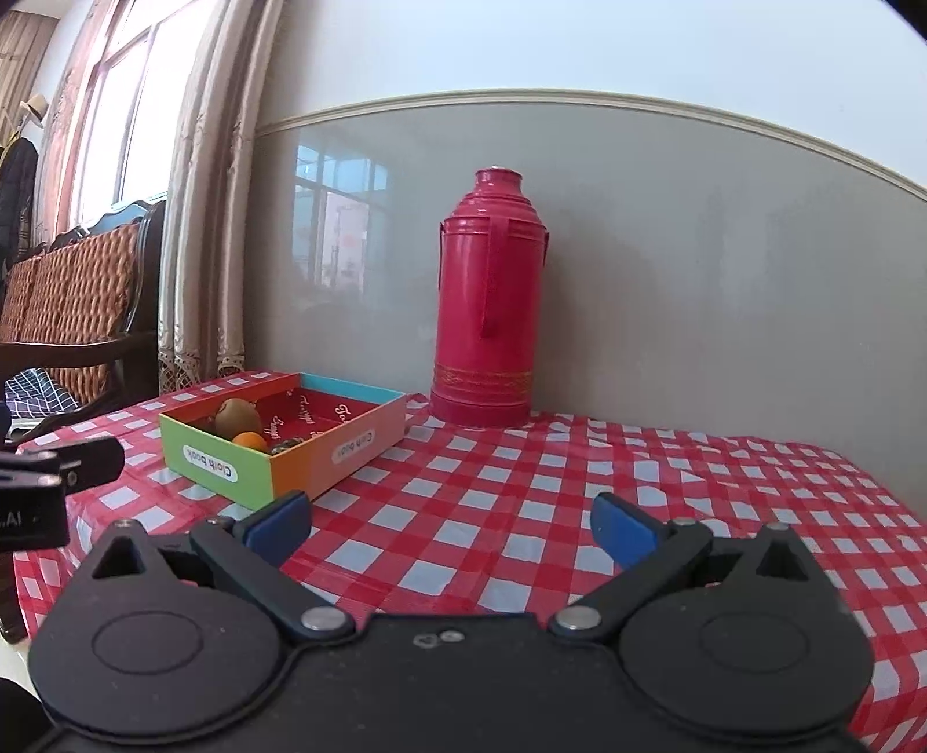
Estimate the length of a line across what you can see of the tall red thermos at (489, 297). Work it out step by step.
Physical size ≈ 14.2 cm
Edge pixels: (438, 294), (540, 300)
Apparent size = √((540 − 438)² + (300 − 294)²) = 102 px
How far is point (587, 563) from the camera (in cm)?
29.3
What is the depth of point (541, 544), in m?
0.320
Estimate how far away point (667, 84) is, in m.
0.531
